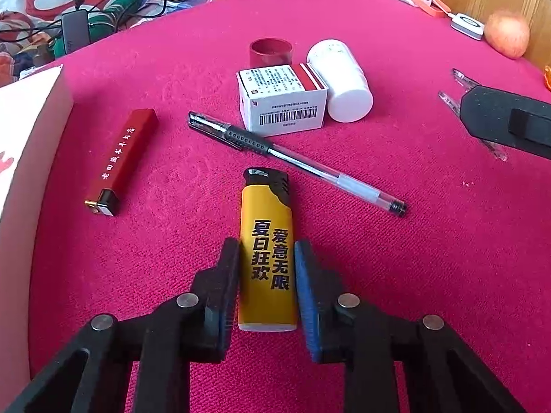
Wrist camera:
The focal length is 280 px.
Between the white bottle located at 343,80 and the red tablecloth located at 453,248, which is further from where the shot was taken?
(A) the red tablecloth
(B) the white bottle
B
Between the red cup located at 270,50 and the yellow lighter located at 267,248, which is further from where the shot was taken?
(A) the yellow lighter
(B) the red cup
B
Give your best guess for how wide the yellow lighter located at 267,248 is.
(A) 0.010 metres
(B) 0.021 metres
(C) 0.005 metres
B
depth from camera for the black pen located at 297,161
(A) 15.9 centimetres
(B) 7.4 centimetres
A
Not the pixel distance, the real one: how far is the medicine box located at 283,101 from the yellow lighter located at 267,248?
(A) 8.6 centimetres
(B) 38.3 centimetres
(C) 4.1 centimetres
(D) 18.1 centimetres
A
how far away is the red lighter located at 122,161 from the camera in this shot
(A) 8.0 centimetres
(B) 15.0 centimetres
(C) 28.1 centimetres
B
